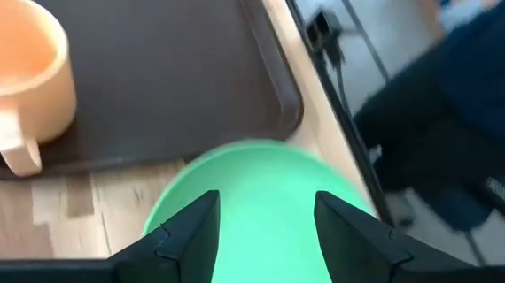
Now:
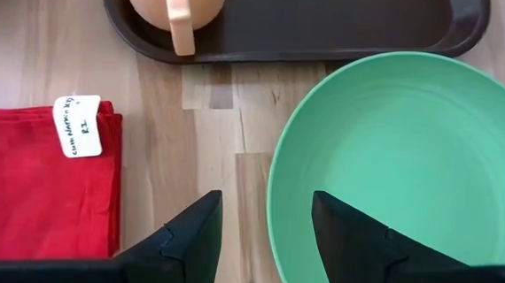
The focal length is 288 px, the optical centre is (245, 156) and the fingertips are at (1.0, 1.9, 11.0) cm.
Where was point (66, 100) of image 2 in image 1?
out of view
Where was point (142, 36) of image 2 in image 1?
out of view
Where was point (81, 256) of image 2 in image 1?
out of view
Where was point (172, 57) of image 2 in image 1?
[15, 176]
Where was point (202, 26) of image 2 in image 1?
[53, 137]
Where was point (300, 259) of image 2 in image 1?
out of view
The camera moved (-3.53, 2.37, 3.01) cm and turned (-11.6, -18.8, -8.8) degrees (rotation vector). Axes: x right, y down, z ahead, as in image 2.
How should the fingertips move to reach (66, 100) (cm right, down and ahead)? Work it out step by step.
Match in image 1: out of view, so can't triangulate
Depth by eye ≈ 21.8 cm
Right of the camera ≈ -13.8 cm
Down from the camera ≈ -4.3 cm
From the fingertips = (right, down, depth) - fingertips = (-13.8, -4.3, 21.8) - (1.0, 1.9, 11.0) = (-14.8, -6.2, 10.8) cm
Between the fingers? no
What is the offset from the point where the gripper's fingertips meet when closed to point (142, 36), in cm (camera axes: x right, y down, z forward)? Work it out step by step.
Match in image 1: out of view, so can't triangulate
Depth by eye ≈ 23.9 cm
Right of the camera ≈ -8.7 cm
Down from the camera ≈ -10.1 cm
From the fingertips = (right, down, depth) - fingertips = (-8.7, -10.1, 23.9) - (1.0, 1.9, 11.0) = (-9.7, -12.0, 12.9) cm
Between the fingers? no
